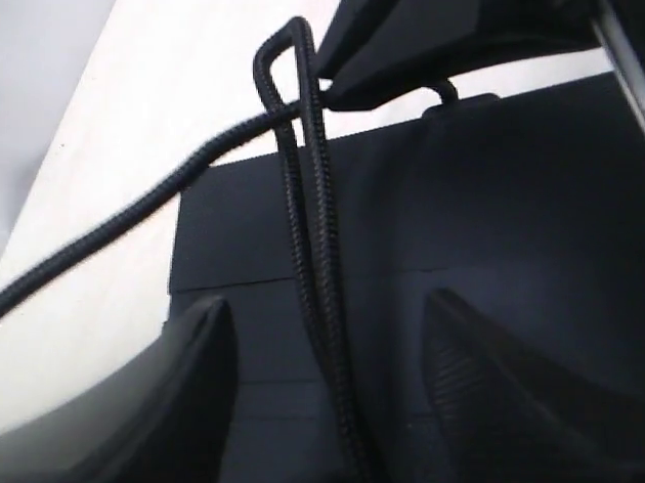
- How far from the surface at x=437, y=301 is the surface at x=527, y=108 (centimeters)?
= 9.7
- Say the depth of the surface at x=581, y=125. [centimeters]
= 15.9
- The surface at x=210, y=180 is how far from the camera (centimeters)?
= 23.2
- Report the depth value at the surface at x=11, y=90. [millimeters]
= 395
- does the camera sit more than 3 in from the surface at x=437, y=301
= yes
